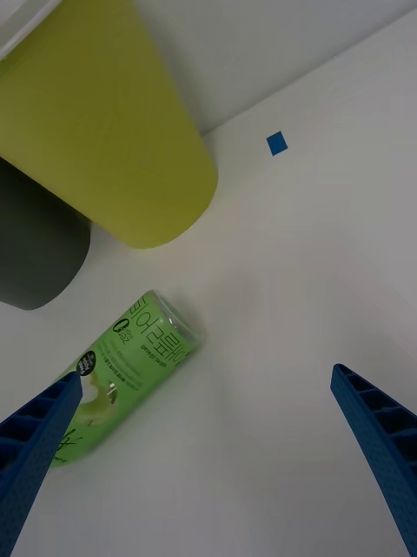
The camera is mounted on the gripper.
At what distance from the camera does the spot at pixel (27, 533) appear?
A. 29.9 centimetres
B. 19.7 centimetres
A
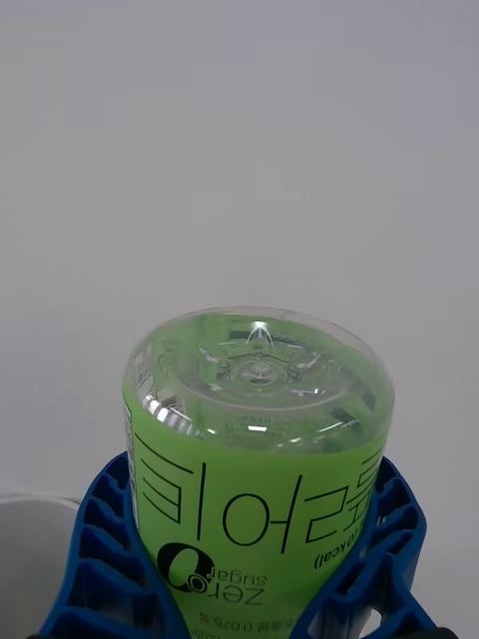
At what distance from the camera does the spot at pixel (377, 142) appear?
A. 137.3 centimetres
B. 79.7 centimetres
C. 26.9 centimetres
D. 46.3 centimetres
C
